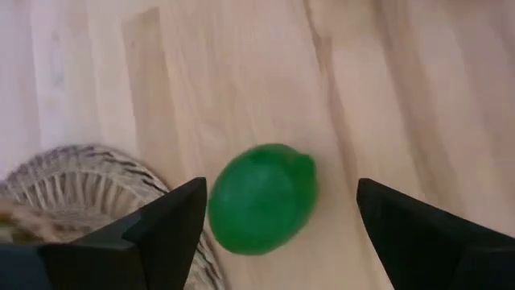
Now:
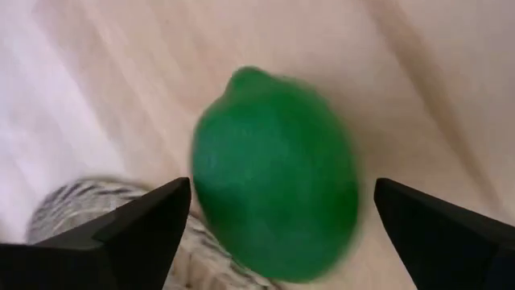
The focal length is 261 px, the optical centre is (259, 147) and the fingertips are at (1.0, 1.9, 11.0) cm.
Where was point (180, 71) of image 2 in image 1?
[212, 102]
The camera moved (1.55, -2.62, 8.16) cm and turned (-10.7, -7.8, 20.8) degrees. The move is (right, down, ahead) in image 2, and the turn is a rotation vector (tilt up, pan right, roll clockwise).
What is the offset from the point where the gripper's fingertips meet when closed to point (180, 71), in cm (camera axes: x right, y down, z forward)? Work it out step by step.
Same point in image 1: (212, 102)
Lens distortion: small
With the camera's turn undone = (212, 102) rotated by (10.7, 7.8, -20.8) degrees = (224, 66)
Shift in x = 224 - 180 = 44 px
Pixels from centre = 224 - 259 = -35 px
Depth = (focal length * move right - pixels from centre * move ahead) / shift = (261 * 1.55 - (-35) * 8.16) / 44 = (404.55 - (-285.6)) / 44 = 690.15 / 44 = 15.7 cm
Right of the camera = (x - centre x) * depth / focal length = (180 - 259) * 15.7 / 261 = -4.8 cm
Down from the camera = (y - centre y) * depth / focal length = (71 - 147) * 15.7 / 261 = -4.6 cm
Offset = (right, down, depth) - fingertips = (-4.8, -4.6, 15.7) - (1.0, 1.9, 11.0) = (-5.8, -6.5, 4.7) cm
Between the fingers? no
